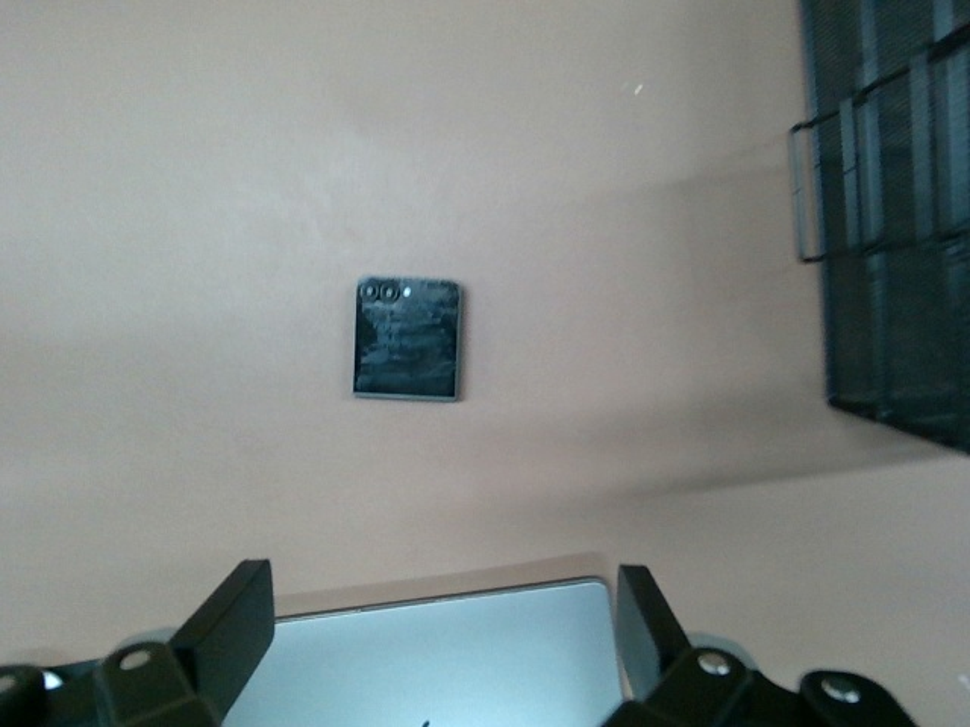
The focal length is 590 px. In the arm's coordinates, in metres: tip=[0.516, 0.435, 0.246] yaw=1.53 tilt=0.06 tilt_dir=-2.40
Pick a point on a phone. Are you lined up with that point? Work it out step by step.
Phone: pixel (409, 317)
Spot straight below the gripper: (485, 424)
Gap right in the picture: about -0.050 m
Gap up in the picture: about 0.076 m
Picture right, in the arm's axes = (cos(yaw), sin(yaw)) = (cos(1.53), sin(1.53)) = (0.041, 0.999)
Picture up, in the arm's axes = (-sin(yaw), cos(yaw)) = (-0.999, 0.041)
Move = gap right * picture right + gap up * picture up = -0.050 * (0.041, 0.999) + 0.076 * (-0.999, 0.041) = (-0.078, -0.047) m
New position = tip + move = (0.516, 0.435) + (-0.078, -0.047) = (0.438, 0.388) m
Distance to move = sqrt((-0.078)^2 + (-0.047)^2) = 0.091 m
Lined up (within 0.02 m)? 0.091 >= 0.02, so no
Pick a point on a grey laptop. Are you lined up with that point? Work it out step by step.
Grey laptop: pixel (520, 658)
Spot straight below the gripper: (485, 424)
Gap right in the picture: about 0.024 m
Gap up in the picture: about -0.174 m
Picture right, in the arm's axes = (cos(yaw), sin(yaw)) = (cos(1.53), sin(1.53)) = (0.041, 0.999)
Picture up, in the arm's axes = (-sin(yaw), cos(yaw)) = (-0.999, 0.041)
Move = gap right * picture right + gap up * picture up = 0.024 * (0.041, 0.999) + (-0.174) * (-0.999, 0.041) = (0.175, 0.017) m
New position = tip + move = (0.516, 0.435) + (0.175, 0.017) = (0.691, 0.452) m
Distance to move = sqrt(0.175^2 + 0.017^2) = 0.176 m
Lined up (within 0.02 m)? 0.176 >= 0.02, so no
